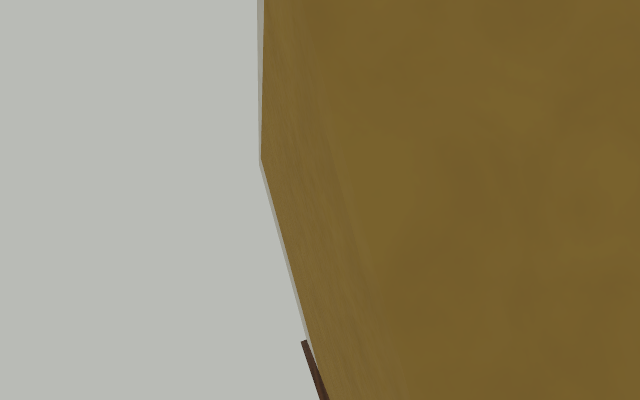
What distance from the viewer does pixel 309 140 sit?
1.066 meters

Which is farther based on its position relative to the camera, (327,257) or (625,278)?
(327,257)

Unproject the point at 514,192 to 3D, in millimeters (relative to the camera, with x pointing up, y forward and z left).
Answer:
(18, 816, -465)

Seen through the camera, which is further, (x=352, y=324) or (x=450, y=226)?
(x=352, y=324)

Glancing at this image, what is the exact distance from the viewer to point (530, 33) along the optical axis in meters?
0.847

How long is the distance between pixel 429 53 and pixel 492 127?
0.757ft

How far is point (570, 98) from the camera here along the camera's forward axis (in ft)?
2.813

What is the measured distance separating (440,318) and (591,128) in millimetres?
619

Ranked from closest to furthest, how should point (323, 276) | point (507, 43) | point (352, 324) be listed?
point (507, 43) → point (352, 324) → point (323, 276)

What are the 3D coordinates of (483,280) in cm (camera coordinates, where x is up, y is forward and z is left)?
(-18.6, 79.0, -37.9)

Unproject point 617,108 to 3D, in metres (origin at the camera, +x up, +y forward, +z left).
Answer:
(0.236, 0.881, -0.768)

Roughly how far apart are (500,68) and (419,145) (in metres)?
0.290

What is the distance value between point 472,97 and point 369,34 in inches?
11.21

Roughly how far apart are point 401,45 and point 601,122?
1.838 ft

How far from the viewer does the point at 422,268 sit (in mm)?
765

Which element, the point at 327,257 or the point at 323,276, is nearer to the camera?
the point at 327,257

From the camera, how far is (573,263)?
32.83 inches

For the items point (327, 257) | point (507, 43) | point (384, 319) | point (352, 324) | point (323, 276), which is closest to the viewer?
point (384, 319)

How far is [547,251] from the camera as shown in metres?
0.823

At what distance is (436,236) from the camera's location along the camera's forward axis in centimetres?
77.5

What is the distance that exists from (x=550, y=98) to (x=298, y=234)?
160.1cm

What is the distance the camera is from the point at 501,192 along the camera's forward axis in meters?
0.810

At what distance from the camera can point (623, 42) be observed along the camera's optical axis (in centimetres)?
89.5
